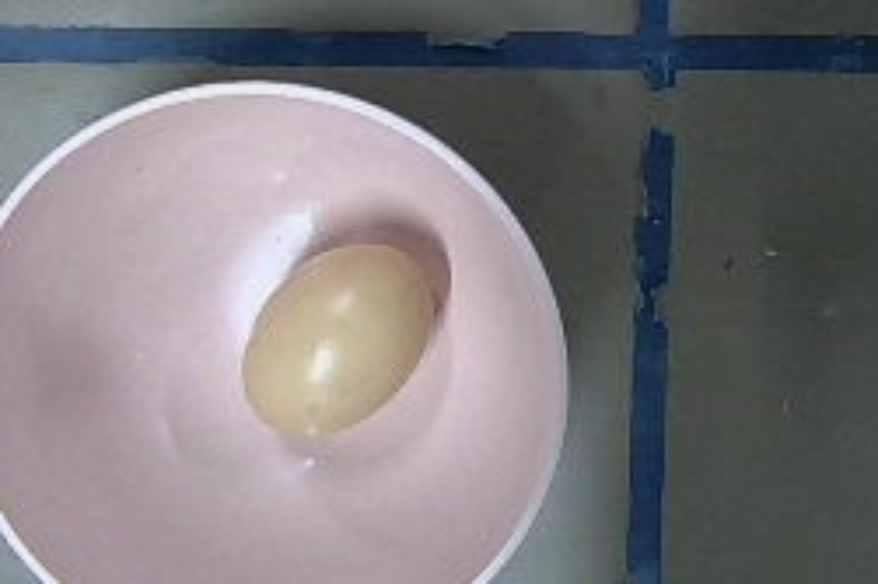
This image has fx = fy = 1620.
Query: Could you estimate how far the pink bowl at [236, 550] is from the camera? Give it in cm. Reply in plain English.
Result: The estimated depth of the pink bowl at [236, 550] from the camera is 42.3cm.
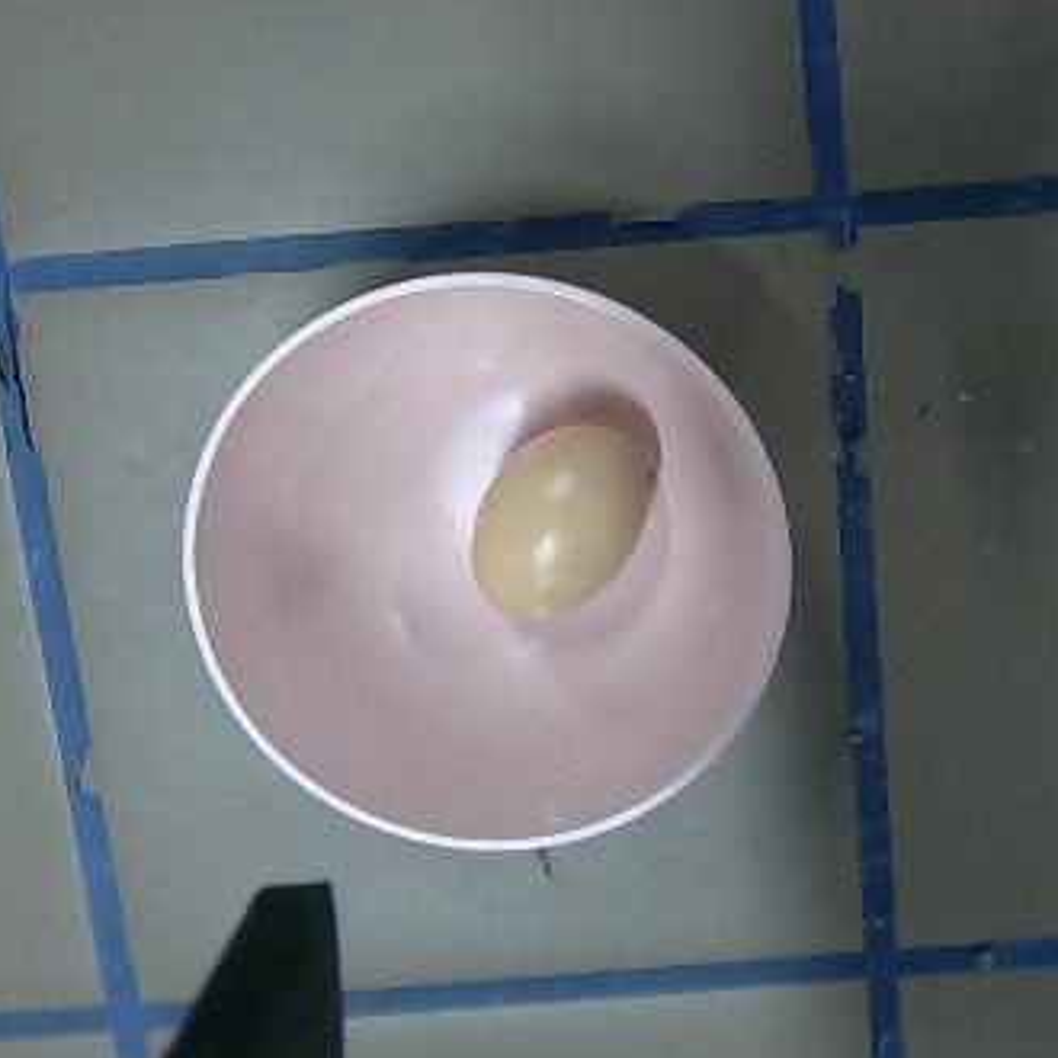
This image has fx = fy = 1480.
Query: Could you estimate how far the pink bowl at [447, 719] is from the camera? Give it in cm. Reply in plain English.
Result: The estimated depth of the pink bowl at [447, 719] from the camera is 38.2cm.
